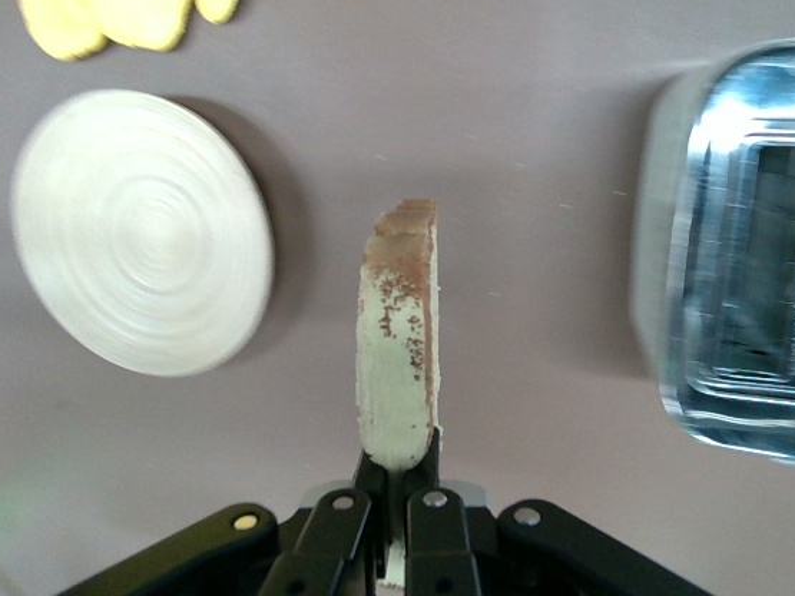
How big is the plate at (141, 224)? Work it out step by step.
True size ~ 30.1 cm
Opposite edges: (142, 93), (142, 371)
Size in the image = 371 - 93 = 278 px
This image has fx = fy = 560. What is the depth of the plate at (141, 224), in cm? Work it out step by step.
Distance = focal length * true size / size in the image = 560 * 30.1 / 278 = 60.6 cm
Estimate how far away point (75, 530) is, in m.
0.751
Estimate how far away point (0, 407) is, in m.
0.728
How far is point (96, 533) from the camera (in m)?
0.744
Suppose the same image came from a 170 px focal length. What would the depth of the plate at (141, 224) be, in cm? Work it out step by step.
Distance = focal length * true size / size in the image = 170 * 30.1 / 278 = 18.4 cm
